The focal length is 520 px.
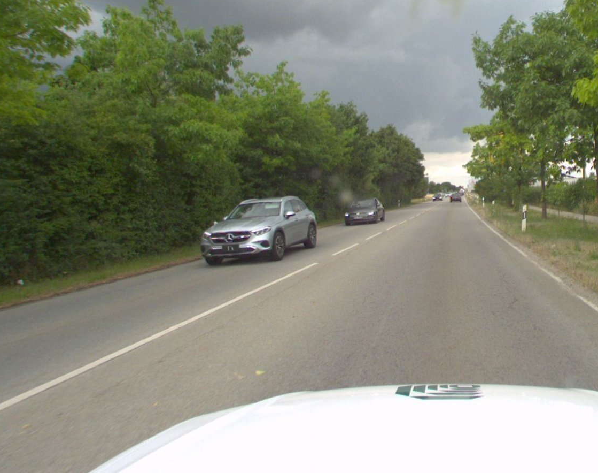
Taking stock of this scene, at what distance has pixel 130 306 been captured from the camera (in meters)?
8.40

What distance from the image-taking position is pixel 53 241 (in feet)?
48.0

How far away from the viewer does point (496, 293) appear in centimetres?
730

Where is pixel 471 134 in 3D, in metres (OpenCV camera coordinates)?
(8.15, -4.71, 23.09)

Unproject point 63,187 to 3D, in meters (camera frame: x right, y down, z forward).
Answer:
(-5.39, -1.25, 14.34)

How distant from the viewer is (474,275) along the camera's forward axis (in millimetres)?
8885

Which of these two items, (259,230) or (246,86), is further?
(246,86)

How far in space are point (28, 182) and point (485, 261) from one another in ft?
33.7

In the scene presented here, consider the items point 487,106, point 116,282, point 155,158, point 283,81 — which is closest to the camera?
point 116,282

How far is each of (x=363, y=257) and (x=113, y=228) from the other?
7559mm

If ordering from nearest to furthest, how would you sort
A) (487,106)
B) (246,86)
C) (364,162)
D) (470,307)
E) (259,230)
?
(470,307), (259,230), (487,106), (246,86), (364,162)

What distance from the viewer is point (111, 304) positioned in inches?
349

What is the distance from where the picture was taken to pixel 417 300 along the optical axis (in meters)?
7.16

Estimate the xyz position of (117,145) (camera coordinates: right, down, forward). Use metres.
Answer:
(-4.73, -2.53, 15.91)

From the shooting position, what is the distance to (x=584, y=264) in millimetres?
8521

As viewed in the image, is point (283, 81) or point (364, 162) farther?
point (364, 162)

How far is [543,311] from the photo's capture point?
6.12 m

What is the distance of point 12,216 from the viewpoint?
41.4 feet

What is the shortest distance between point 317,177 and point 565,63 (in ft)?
63.2

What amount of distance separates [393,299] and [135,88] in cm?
1251

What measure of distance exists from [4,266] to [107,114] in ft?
16.0

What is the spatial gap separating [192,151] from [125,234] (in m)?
3.11

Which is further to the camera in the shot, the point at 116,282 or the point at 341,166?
the point at 341,166
